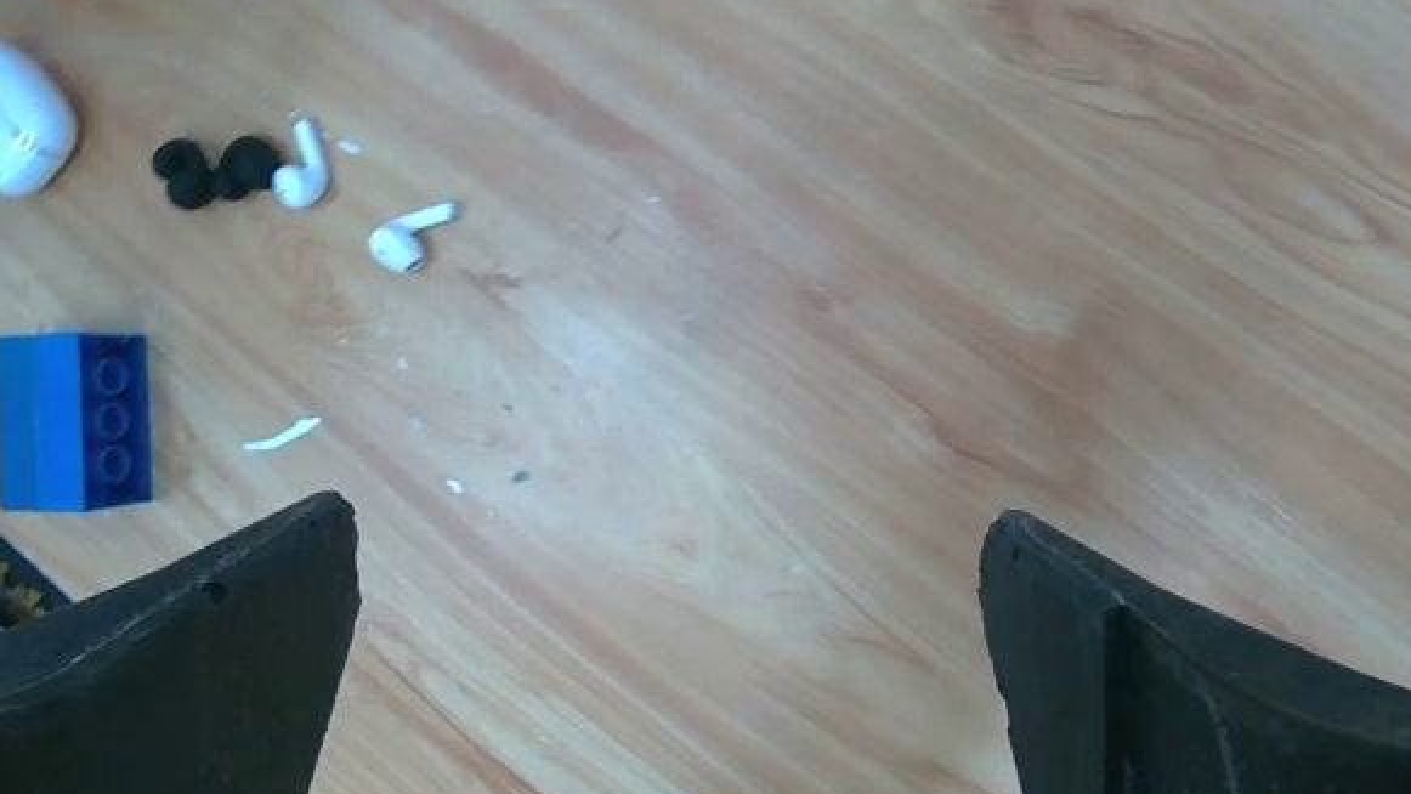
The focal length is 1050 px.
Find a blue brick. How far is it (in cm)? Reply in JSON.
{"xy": [71, 375], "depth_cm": 36.4}
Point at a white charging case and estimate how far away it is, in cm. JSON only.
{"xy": [1, 110], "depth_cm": 37.9}
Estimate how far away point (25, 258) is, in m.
0.41
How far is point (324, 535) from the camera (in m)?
0.14
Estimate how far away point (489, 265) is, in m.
0.36
